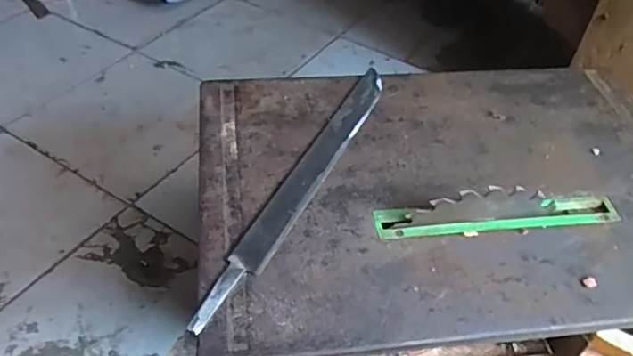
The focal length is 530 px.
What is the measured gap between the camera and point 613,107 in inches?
23.79

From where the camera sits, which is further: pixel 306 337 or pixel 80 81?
pixel 80 81

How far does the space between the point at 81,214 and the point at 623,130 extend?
697 millimetres

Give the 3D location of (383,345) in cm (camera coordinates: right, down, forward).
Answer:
(5.1, 12.6, 39.7)

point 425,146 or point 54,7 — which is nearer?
point 425,146

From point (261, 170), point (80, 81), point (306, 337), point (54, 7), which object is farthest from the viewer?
point (54, 7)

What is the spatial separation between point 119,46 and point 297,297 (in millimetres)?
799

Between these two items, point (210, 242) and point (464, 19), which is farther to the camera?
point (464, 19)

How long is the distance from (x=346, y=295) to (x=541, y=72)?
399 mm

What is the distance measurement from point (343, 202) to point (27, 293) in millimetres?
436

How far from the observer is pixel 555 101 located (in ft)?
1.976

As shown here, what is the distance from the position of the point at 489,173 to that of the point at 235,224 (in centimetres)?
25.5

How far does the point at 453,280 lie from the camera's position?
433 millimetres

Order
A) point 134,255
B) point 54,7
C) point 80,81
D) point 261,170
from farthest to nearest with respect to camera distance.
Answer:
point 54,7
point 80,81
point 134,255
point 261,170

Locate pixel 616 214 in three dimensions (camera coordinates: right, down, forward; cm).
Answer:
(28.1, 3.5, 49.5)

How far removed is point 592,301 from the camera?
425 mm

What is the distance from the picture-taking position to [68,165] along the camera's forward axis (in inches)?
31.96

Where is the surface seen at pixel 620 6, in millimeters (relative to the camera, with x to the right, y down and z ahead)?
(422, -238, 733)

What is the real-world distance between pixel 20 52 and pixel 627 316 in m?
1.029

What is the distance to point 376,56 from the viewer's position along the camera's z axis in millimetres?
1055

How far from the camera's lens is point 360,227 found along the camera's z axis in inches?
18.39

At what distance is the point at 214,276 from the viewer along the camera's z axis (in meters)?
0.425

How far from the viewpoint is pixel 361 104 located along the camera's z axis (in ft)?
1.893
